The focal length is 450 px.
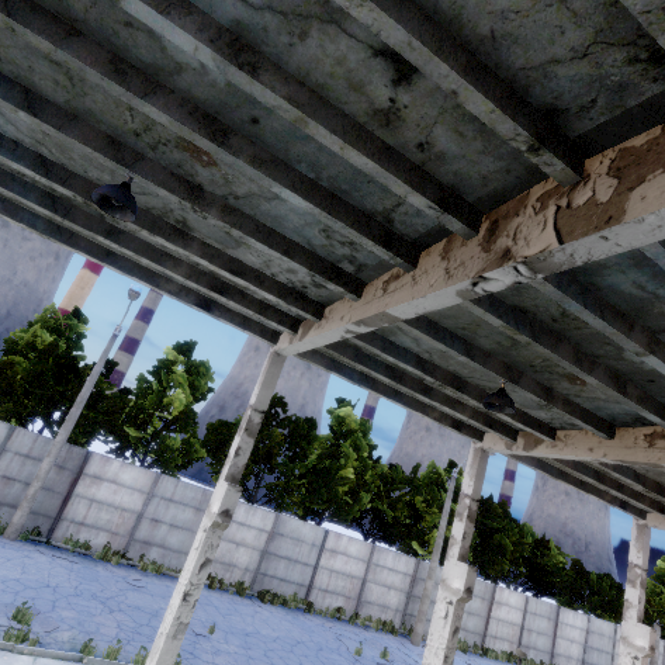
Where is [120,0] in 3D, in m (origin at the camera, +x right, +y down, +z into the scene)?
(-1.64, -2.56, 3.47)

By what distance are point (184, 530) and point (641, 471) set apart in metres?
17.8

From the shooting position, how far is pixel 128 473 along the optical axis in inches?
765

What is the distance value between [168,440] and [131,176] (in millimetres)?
21025

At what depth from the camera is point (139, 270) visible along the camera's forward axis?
839 cm

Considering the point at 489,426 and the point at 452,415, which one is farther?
the point at 452,415

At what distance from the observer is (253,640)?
15317mm

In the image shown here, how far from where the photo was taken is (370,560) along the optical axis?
78.8 feet

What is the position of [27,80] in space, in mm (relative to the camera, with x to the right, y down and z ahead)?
(-3379, -2776, 4924)

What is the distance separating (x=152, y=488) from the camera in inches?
776

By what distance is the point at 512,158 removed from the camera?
4104 mm

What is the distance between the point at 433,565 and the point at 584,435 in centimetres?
1759

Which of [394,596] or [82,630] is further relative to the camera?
[394,596]

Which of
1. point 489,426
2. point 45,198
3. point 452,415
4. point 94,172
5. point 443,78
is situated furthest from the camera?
point 452,415

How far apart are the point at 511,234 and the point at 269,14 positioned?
2.75m

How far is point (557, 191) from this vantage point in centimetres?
394

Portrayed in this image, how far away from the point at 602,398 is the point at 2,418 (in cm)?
2394

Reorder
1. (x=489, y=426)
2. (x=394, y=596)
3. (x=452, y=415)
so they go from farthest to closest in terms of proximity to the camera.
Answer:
1. (x=394, y=596)
2. (x=452, y=415)
3. (x=489, y=426)

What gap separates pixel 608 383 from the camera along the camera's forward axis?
689cm

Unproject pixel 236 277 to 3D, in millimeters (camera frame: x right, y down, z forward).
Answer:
(-1529, -863, 7120)

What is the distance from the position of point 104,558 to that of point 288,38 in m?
20.4

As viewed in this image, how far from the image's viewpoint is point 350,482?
25166 millimetres

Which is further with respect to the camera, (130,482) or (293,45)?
(130,482)
